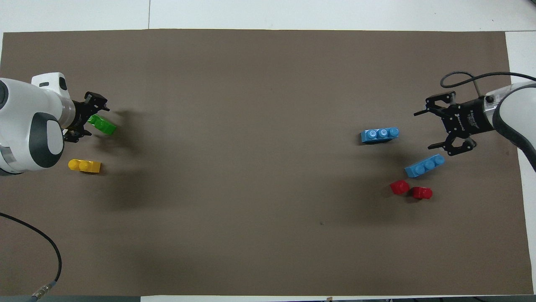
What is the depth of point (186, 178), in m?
0.848
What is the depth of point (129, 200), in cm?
83.8
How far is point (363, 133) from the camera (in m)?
0.853
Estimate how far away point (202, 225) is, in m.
0.834
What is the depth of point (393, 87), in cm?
88.0
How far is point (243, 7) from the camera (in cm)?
91.5
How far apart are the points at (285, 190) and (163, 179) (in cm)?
35.9
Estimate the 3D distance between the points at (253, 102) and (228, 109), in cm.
8.0
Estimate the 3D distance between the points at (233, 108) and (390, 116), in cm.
47.7
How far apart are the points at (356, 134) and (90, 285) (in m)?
0.881
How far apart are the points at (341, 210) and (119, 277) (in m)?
0.663
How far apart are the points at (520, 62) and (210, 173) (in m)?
1.011
